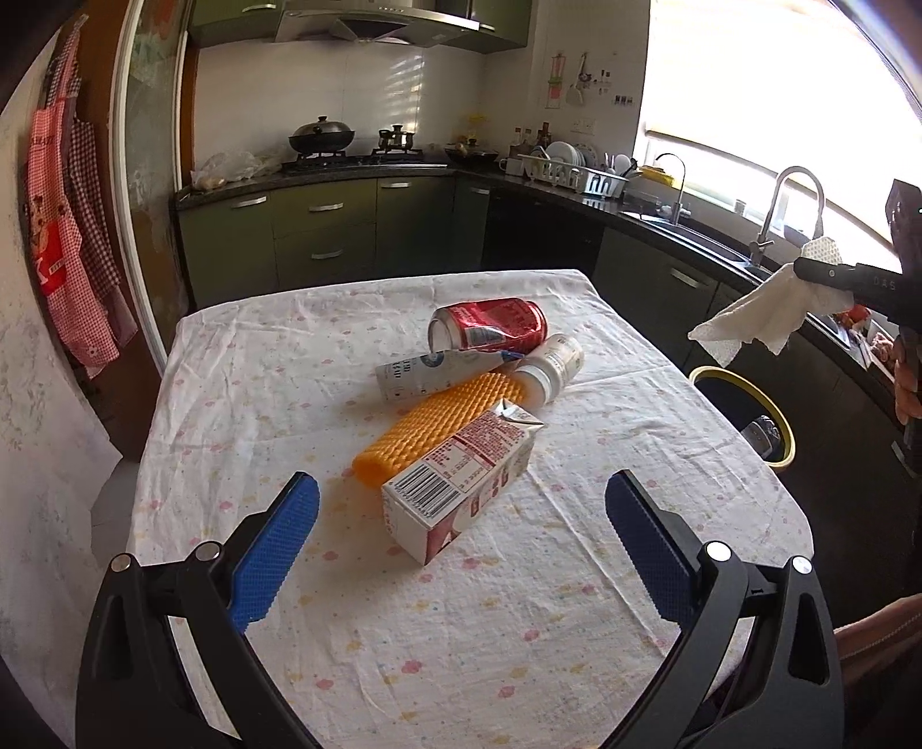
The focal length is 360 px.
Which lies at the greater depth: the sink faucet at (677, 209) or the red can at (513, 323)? the sink faucet
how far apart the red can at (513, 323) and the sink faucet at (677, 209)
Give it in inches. 47.5 in
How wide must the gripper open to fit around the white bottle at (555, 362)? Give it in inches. 1.6 in
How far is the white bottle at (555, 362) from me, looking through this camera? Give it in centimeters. 30.3 cm
